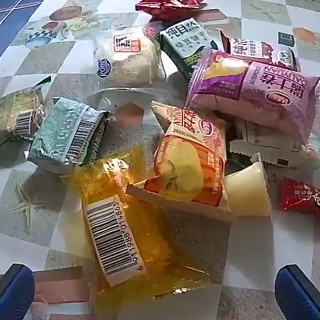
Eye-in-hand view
i need the depth for pixel (52, 168)
A: 22.1 centimetres
B: 33.8 centimetres
C: 14.4 centimetres
D: 51.6 centimetres
Answer: A: 22.1 centimetres
Which one's nearer, pixel (249, 196) or pixel (237, 132)?
A: pixel (249, 196)
B: pixel (237, 132)
Answer: A: pixel (249, 196)
Need to know the nearer one: the yellow packet at (126, 232) or the purple packet at (256, 93).
A: the yellow packet
B: the purple packet
Answer: A: the yellow packet
what is distance between pixel (237, 132) and pixel (9, 47)
A: 33.3 centimetres
B: 16.8 centimetres
Answer: A: 33.3 centimetres
Guess how far pixel (220, 48) is from the lens.
A: 28.8 centimetres
B: 15.8 centimetres
Answer: A: 28.8 centimetres
